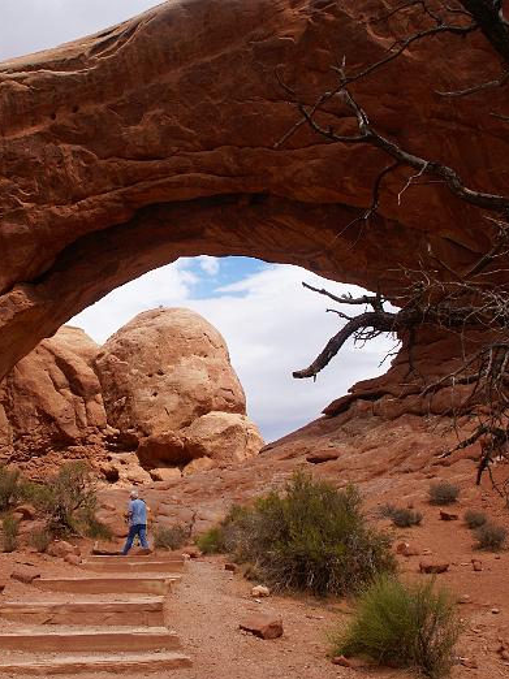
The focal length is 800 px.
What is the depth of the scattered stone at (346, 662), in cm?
662.7
